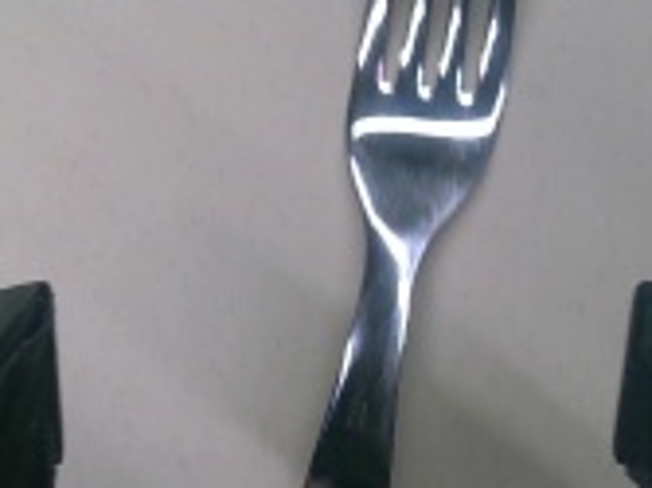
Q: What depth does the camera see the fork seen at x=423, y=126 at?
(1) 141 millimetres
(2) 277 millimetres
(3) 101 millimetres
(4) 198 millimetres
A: (1)
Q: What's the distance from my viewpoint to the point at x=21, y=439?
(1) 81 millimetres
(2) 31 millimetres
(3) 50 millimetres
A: (1)
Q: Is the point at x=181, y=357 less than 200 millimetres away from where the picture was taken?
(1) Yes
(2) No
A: (1)
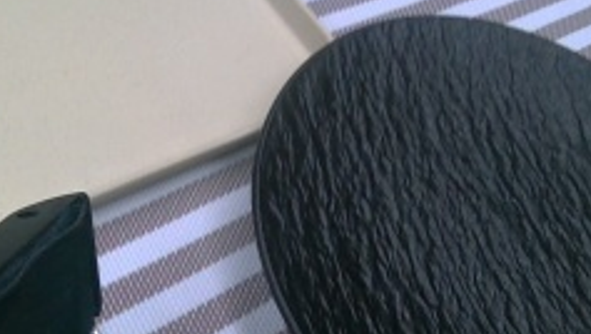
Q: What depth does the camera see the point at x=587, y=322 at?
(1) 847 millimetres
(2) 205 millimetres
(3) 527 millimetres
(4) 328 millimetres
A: (2)
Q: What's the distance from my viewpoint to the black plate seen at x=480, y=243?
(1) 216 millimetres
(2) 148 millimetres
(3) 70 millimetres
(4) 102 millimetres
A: (1)
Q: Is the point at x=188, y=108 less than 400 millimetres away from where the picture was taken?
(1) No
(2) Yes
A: (2)
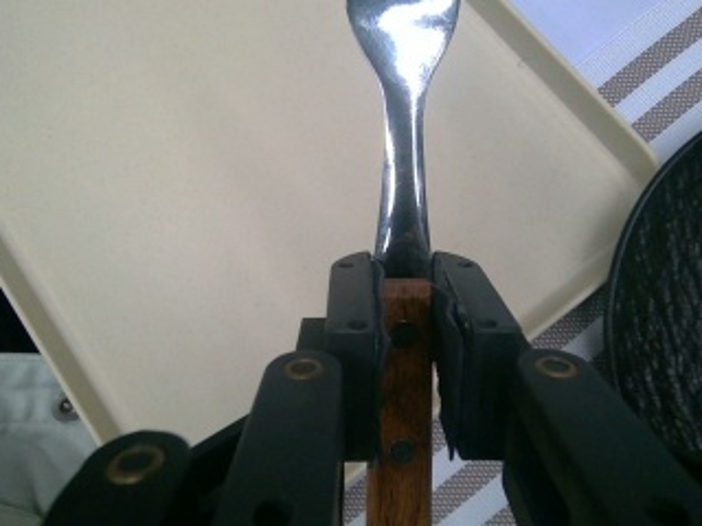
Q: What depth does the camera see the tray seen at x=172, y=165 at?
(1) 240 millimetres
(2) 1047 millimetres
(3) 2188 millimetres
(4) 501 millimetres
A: (1)
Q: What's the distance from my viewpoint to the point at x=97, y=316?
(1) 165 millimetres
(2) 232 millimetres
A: (2)
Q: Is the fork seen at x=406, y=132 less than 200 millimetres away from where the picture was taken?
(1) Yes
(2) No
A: (1)
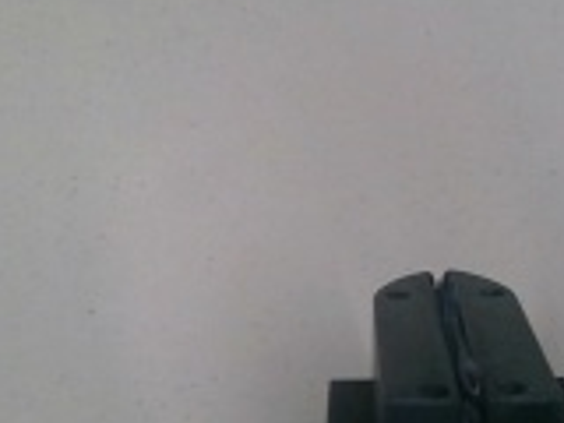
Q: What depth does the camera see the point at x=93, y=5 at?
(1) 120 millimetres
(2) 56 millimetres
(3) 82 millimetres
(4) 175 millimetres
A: (4)
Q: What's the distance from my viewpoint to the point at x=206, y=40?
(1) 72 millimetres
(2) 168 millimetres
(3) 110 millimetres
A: (2)
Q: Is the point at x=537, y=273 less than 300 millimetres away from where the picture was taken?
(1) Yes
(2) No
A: (1)
